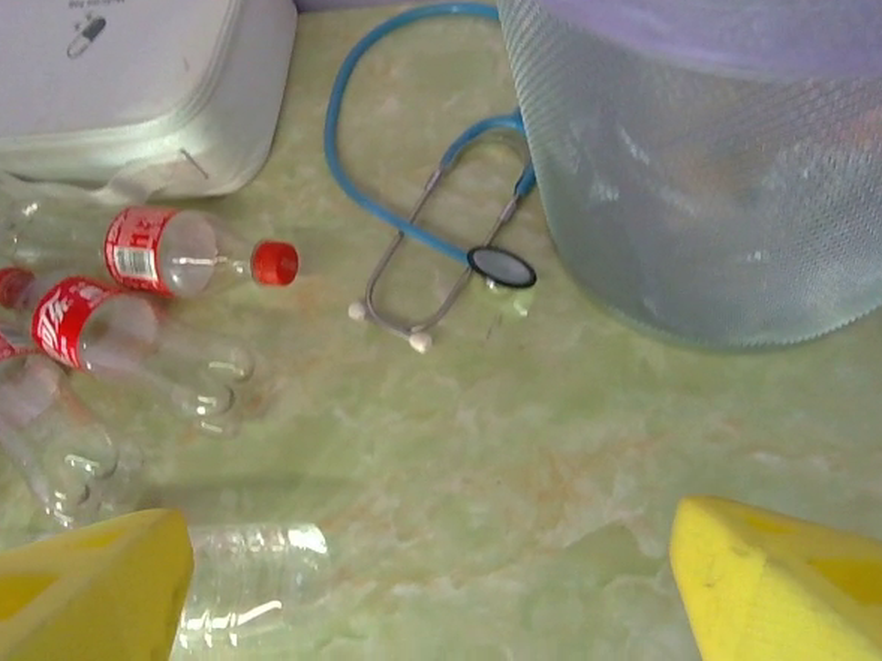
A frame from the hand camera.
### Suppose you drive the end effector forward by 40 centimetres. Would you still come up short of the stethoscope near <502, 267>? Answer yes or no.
No.

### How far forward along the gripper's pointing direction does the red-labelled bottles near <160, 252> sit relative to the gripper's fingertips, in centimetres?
29.2 centimetres.

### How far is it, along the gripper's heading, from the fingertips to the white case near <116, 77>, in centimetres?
37.5 centimetres.

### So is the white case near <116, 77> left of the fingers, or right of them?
Left.

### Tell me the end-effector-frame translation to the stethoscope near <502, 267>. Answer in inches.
Right 2.0 inches; down 2.4 inches; forward 10.6 inches.

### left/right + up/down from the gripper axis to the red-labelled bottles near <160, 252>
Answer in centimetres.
Left 17.2 centimetres; down 5.8 centimetres.

